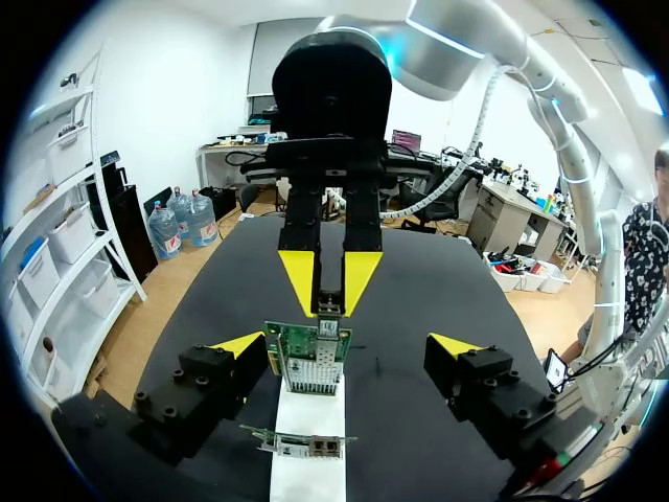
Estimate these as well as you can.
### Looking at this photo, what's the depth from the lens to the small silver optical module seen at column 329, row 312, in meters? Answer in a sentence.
From the lens, the small silver optical module seen at column 329, row 312 is about 0.127 meters away.

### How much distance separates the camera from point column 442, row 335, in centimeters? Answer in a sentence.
Along the camera's viewing axis, point column 442, row 335 is 32.9 centimeters out.

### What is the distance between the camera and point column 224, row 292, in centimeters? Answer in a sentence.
The range from the camera to point column 224, row 292 is 35.1 centimeters.

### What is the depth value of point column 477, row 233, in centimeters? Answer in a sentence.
The estimated depth of point column 477, row 233 from the camera is 177.8 centimeters.

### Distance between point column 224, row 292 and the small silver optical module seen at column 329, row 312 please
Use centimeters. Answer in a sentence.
Point column 224, row 292 and the small silver optical module seen at column 329, row 312 are 30.9 centimeters apart.

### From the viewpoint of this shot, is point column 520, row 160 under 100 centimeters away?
No

